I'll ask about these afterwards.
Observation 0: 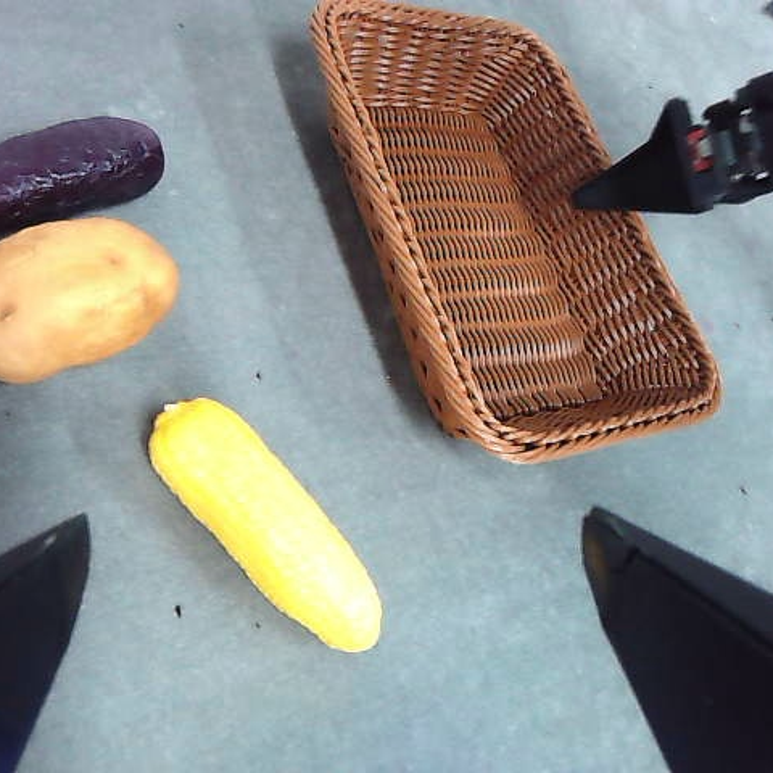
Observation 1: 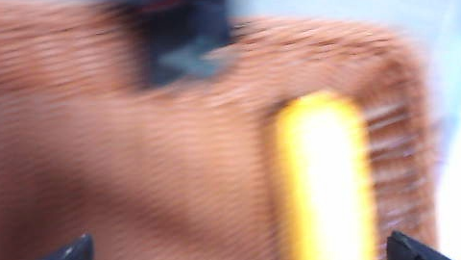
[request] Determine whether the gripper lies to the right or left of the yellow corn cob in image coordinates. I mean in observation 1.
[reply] Left
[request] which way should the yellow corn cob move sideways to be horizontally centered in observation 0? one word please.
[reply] Right
